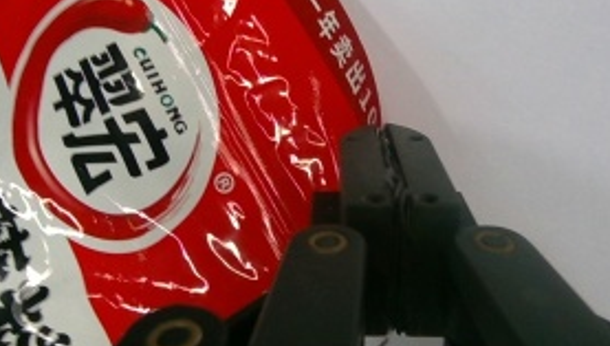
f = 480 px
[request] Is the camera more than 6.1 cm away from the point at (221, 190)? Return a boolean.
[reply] True
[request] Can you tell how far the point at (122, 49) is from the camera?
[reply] It's roughly 13.9 cm from the lens.
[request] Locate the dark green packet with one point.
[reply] I can't find the dark green packet in this picture.
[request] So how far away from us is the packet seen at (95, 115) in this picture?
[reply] I'd say 13.9 cm.
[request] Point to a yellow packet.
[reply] I can't see the yellow packet here.
